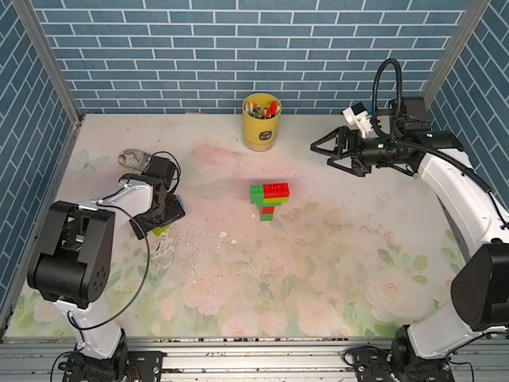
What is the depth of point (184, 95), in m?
1.208
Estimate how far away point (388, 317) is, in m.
0.829
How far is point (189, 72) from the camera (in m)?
1.134
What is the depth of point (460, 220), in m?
0.520
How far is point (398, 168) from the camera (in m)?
0.684
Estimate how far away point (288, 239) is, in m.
0.951
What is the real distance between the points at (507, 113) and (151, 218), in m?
0.891
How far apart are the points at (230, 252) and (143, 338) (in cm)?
28.1
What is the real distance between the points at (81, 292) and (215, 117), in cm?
83.3
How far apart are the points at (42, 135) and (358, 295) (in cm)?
97.8
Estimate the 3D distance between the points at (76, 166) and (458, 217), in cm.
99.9
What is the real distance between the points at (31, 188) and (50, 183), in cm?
10.9
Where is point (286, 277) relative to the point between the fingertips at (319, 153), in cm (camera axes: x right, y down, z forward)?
-6.3, 30.7, 7.6
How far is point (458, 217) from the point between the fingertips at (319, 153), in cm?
32.6
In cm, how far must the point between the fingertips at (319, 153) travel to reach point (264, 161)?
32.8
